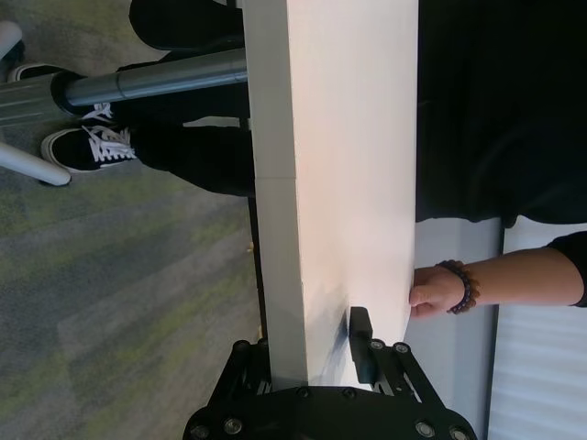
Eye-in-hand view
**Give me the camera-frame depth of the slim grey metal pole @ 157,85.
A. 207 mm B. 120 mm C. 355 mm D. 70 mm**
C.

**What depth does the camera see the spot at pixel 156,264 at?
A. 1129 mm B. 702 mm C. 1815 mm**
A.

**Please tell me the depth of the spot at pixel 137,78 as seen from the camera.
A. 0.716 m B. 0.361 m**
B.

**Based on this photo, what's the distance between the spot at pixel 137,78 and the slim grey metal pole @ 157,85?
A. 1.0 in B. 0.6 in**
A.

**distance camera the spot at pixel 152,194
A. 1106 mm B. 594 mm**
A.

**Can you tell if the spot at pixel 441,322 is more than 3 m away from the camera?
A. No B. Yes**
A.

